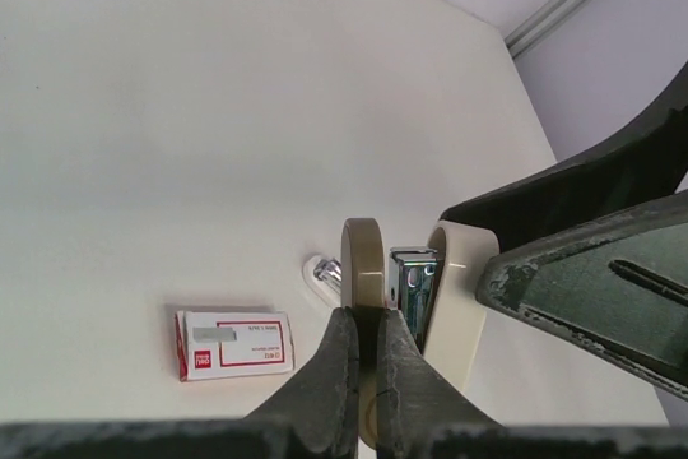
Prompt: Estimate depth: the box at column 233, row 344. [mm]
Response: 321 mm

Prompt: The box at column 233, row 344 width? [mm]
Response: 37 mm

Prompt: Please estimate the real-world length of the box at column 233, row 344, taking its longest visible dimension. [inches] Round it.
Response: 3 in

